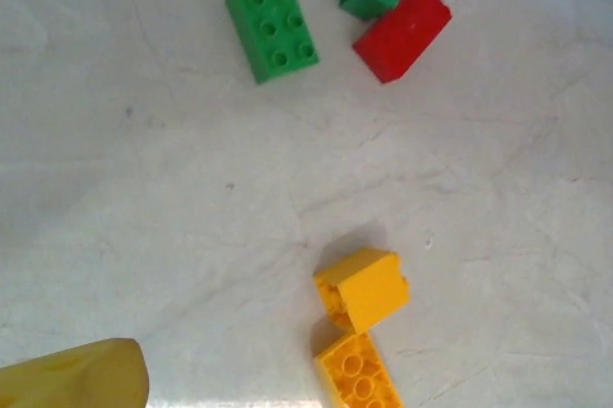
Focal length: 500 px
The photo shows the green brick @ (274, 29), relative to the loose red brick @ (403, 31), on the left.
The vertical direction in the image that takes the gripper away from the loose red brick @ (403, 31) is down.
